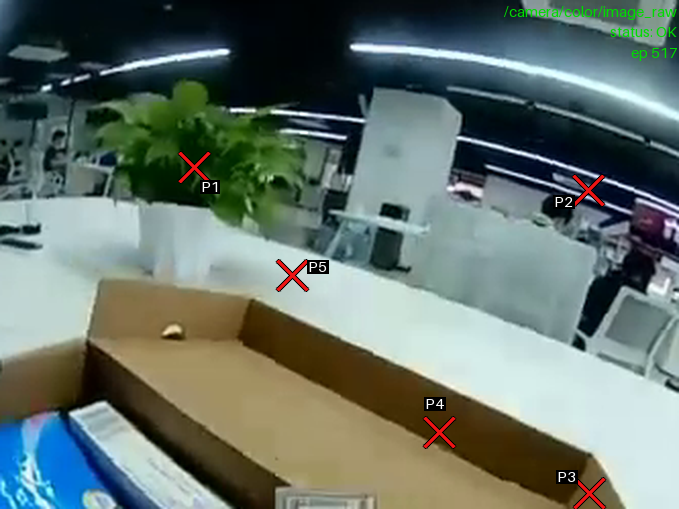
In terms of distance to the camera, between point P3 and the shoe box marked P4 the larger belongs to the shoe box marked P4.
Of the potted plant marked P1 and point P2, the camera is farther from point P2.
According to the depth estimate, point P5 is 35.3 in from the camera.
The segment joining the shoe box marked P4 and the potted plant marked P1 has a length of 21.1 in.
